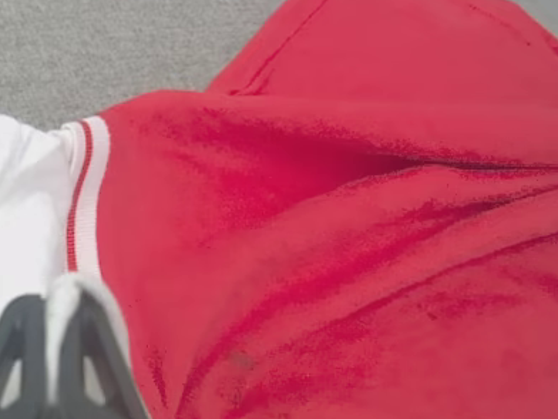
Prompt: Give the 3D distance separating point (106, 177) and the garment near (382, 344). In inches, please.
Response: About 4 in.

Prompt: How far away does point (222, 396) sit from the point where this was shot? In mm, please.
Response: Maybe 210 mm.

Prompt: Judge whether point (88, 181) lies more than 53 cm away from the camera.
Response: no

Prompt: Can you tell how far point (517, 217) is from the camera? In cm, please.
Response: 30 cm.

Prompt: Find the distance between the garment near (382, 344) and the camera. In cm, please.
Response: Maybe 25 cm.

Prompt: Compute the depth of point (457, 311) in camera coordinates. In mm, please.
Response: I'd say 279 mm.

